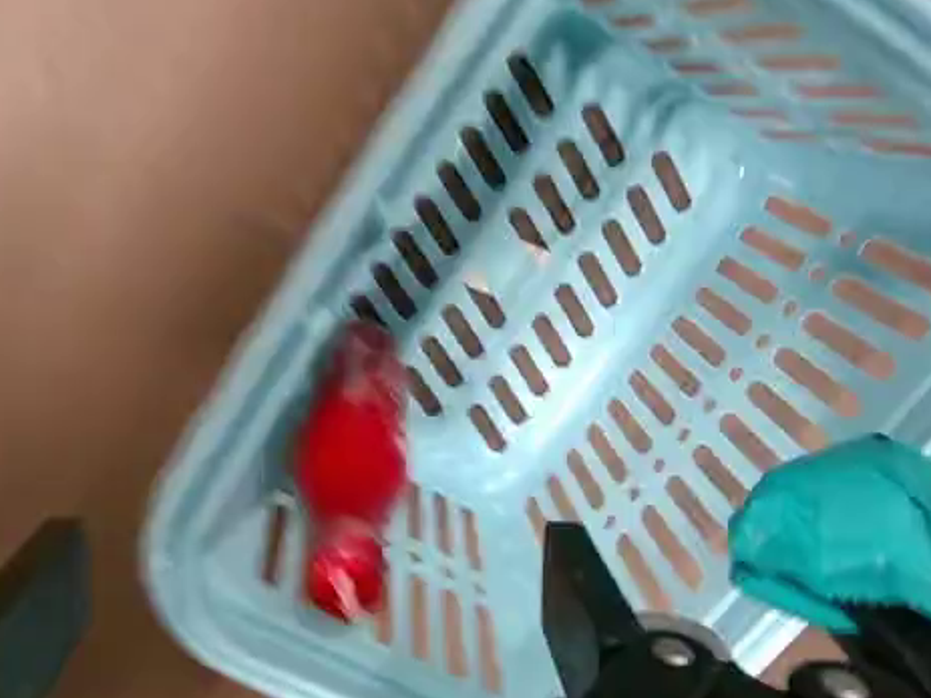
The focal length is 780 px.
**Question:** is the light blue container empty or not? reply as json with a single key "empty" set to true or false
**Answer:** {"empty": false}

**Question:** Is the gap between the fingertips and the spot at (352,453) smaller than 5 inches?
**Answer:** no

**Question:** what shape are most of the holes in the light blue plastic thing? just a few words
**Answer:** long slots with rounded ends

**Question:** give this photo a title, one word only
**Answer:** basket

